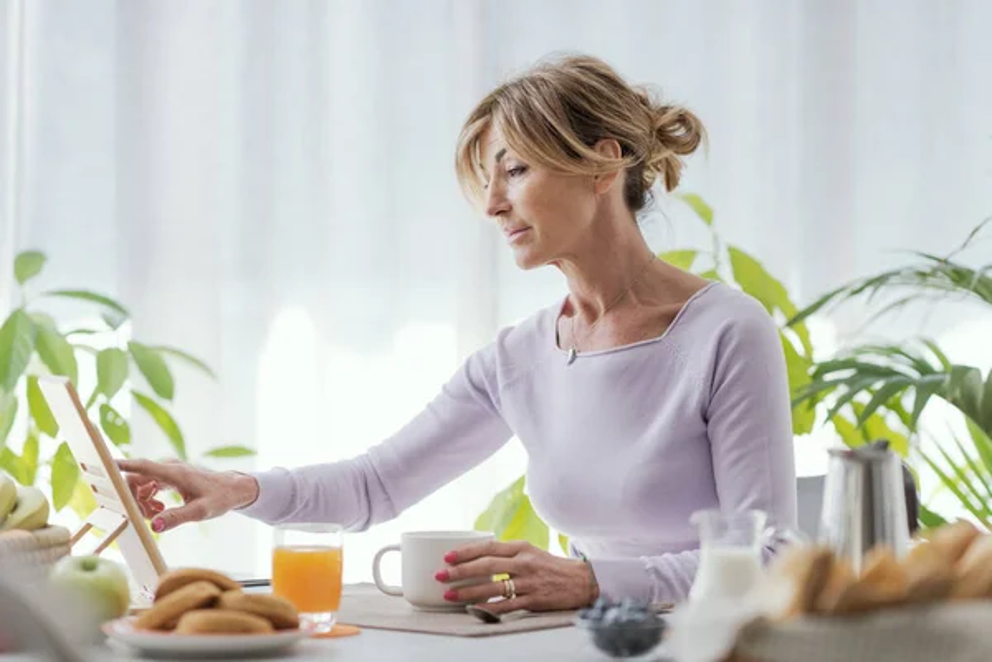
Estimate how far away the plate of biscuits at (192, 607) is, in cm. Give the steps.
Opposite edges: (104, 629), (303, 629)
Physical size ≈ 17.6 cm
Apparent size = 303 - 104 = 199 px
Focal length ≈ 2430 px
Distance = focal length * physical size / apparent size = 2430 * 17.6 / 199 = 214.9 cm
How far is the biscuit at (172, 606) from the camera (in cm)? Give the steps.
Opposite edges: (139, 629), (212, 583)
Physical size ≈ 7.7 cm
Apparent size = sqrt((212 - 139)^2 + (629 - 583)^2) = 86 px
Distance = focal length * physical size / apparent size = 2430 * 7.7 / 86 = 217.6 cm
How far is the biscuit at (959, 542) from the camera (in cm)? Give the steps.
Opposite edges: (968, 521), (940, 553)
Physical size ≈ 3.6 cm
Apparent size = sqrt((968 - 940)^2 + (553 - 521)^2) = 43 px
Distance = focal length * physical size / apparent size = 2430 * 3.6 / 43 = 203.4 cm
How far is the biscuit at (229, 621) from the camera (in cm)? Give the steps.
Opposite edges: (173, 629), (274, 629)
Physical size ≈ 8.9 cm
Apparent size = 274 - 173 = 101 px
Distance = focal length * physical size / apparent size = 2430 * 8.9 / 101 = 214.1 cm
